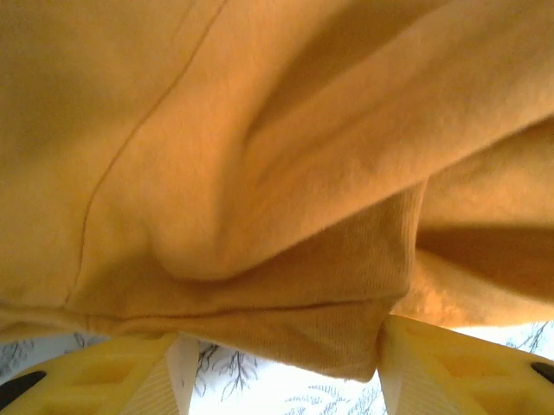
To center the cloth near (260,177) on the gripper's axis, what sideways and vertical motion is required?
left 0.3 in / up 1.5 in

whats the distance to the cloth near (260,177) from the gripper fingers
1.7 in

